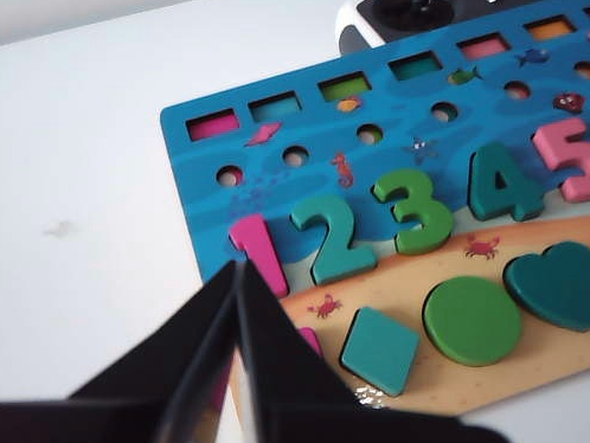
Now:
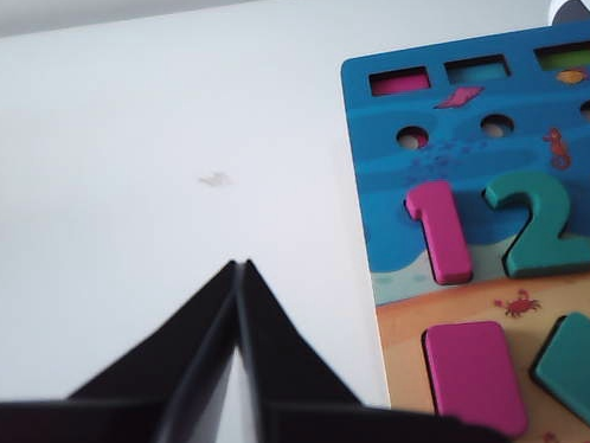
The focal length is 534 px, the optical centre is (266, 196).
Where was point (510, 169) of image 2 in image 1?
[309, 193]
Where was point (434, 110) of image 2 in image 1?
[244, 148]
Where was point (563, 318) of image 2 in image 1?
[358, 311]
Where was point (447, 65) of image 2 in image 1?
[250, 105]
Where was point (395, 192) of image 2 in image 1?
[221, 228]
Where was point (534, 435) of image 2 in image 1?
hidden
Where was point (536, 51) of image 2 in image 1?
[319, 85]
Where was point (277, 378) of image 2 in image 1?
on the gripper
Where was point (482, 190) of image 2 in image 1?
[289, 215]
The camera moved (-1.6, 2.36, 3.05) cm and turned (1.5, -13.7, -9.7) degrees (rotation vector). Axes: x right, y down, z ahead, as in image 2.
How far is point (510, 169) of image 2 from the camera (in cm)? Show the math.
Same point in image 1: (309, 193)
Lens distortion: small
Without the rotation = (309, 193) rotated by (-1.5, 13.7, 9.7) degrees = (441, 226)
Disparity in x = 441 - 510 = -69 px
Pixels from centre = 441 - 266 = 175 px
Depth = (focal length × move right - pixels from centre × move ahead) / disparity = (534 × (-1.6) - 175 × 3.05) / (-69) = (-854.4 - 533.75) / (-69) = -1388.15 / (-69) = 20.1 cm
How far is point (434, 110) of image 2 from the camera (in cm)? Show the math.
Same point in image 1: (244, 148)
Lens distortion: small
Without the rotation = (244, 148) rotated by (-1.5, 13.7, 9.7) degrees = (380, 169)
Disparity in y = 169 - 110 = 59 px
Pixels from centre = 169 - 196 = -27 px
Depth = (focal length × move down - pixels from centre × move ahead) / disparity = (534 × 2.36 - (-27) × 3.05) / 59 = (1260.24 - (-82.35)) / 59 = 1342.59 / 59 = 22.8 cm
